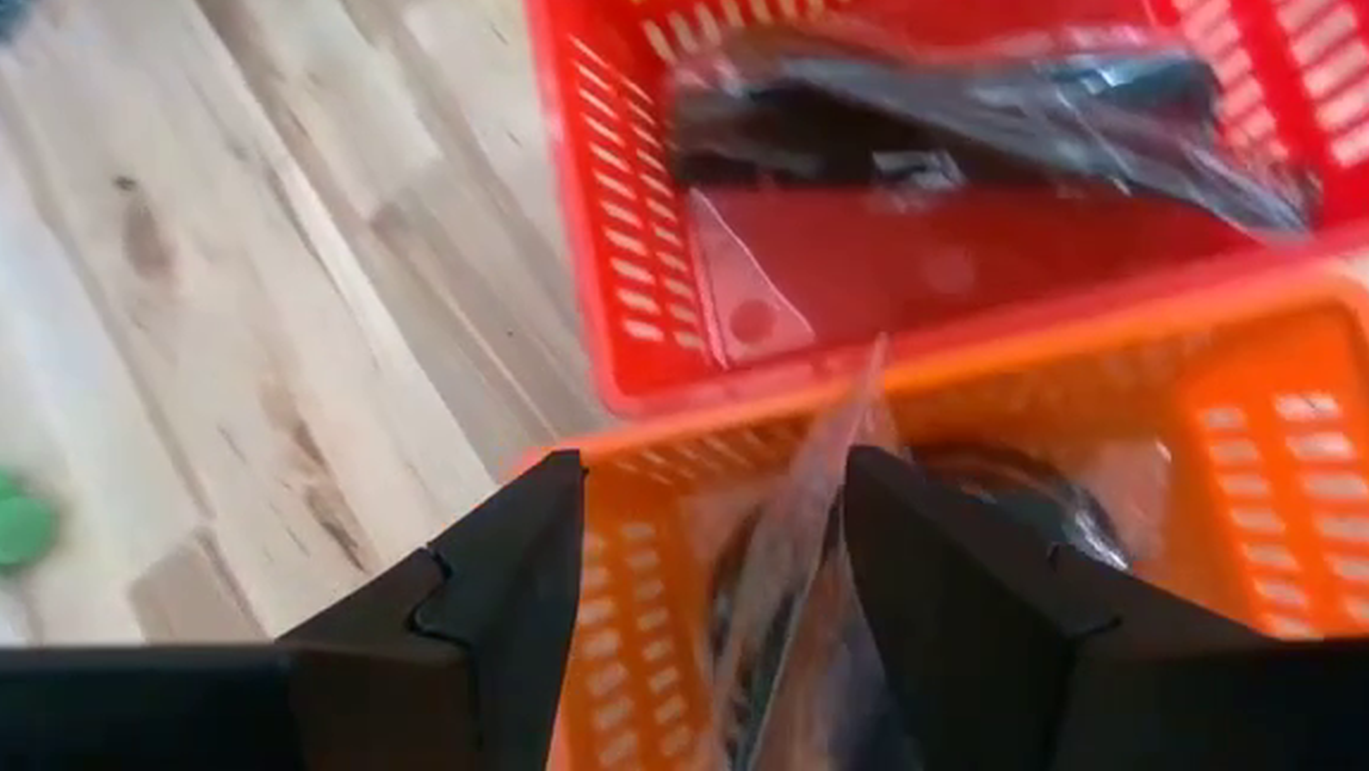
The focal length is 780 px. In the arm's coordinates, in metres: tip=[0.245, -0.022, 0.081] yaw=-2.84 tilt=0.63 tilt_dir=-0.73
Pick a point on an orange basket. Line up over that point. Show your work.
Orange basket: pixel (1210, 461)
Where the gripper would land: (821, 476)
Offset right in the image ≈ 0.083 m
Offset up in the image ≈ 0.004 m
Image right, in the arm's axes = (cos(yaw), sin(yaw)) = (cos(-2.84), sin(-2.84)) = (-0.955, -0.297)
Image up, in the arm's axes = (-sin(yaw), cos(yaw)) = (0.297, -0.955)
Move = offset right × image right + offset up × image up = 0.083 × (-0.955, -0.297) + 0.004 × (0.297, -0.955) = (-0.078, -0.028) m
Target = tip + move = (0.245, -0.022) + (-0.078, -0.028) = (0.167, -0.050) m
Distance to move = √((-0.078)² + (-0.028)²) = 0.083 m
Lined up before moving (within 0.02 m)? 0.083 ≥ 0.02, so no
